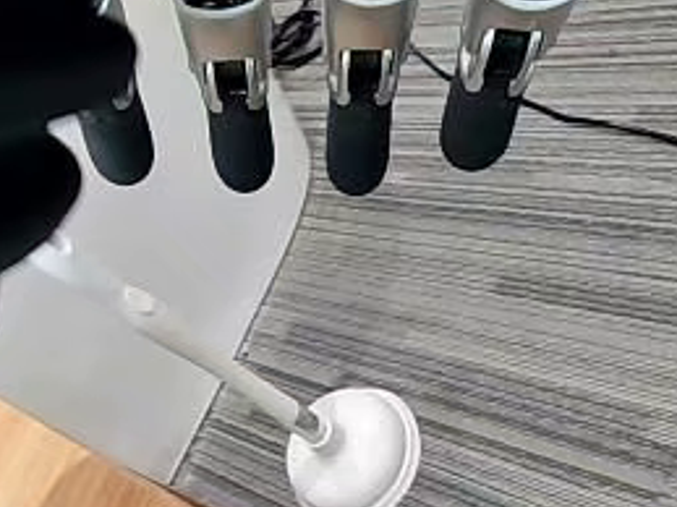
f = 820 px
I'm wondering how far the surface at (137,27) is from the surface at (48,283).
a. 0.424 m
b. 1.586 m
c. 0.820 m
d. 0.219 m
d
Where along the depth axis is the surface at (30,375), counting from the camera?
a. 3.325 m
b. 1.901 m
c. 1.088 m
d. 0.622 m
d
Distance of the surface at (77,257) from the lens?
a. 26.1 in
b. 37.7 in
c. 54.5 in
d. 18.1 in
d
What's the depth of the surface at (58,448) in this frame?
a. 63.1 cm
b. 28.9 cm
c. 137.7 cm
b
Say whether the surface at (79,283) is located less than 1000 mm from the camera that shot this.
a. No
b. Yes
b
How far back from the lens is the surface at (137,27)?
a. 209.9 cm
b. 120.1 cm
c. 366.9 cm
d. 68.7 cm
d
